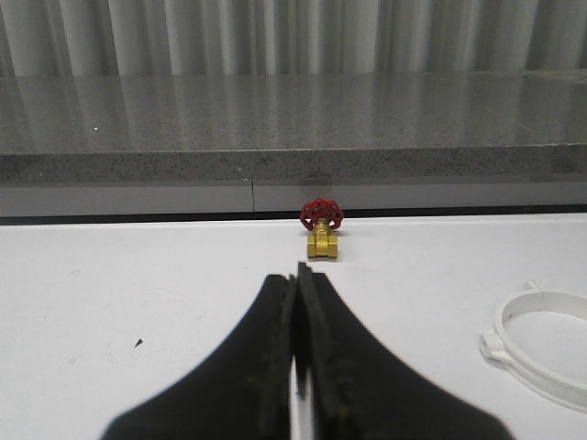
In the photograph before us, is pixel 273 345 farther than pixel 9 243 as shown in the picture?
No

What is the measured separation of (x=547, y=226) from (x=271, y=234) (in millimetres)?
337

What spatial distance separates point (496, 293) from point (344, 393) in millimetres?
425

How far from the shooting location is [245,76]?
1112 millimetres

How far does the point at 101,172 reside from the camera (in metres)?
0.567

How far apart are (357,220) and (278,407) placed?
53.3 centimetres

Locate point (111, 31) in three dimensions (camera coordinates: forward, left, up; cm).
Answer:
(111.0, 44.8, 41.2)

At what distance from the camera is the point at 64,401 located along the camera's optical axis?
33.3cm

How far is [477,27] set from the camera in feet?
3.613

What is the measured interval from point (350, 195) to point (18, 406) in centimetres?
40.9

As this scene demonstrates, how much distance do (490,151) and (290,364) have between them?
53.5 cm

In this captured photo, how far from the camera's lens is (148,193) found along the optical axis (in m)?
0.586

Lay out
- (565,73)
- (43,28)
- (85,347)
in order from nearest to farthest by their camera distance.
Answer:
(85,347)
(565,73)
(43,28)

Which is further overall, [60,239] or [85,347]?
[60,239]

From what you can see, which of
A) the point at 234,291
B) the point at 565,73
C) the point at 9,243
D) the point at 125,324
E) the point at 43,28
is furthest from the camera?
the point at 43,28

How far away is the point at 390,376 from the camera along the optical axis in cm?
7.2

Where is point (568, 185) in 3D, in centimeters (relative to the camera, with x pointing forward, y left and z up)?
(57.3, -34.6, 1.8)

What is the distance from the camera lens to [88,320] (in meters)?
0.417

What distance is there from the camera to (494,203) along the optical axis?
0.596 m

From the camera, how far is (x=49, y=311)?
43.1cm

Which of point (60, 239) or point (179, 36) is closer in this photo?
point (60, 239)

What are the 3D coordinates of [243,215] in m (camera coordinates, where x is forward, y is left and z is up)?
(0.604, 0.068, -0.022)

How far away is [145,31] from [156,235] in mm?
742
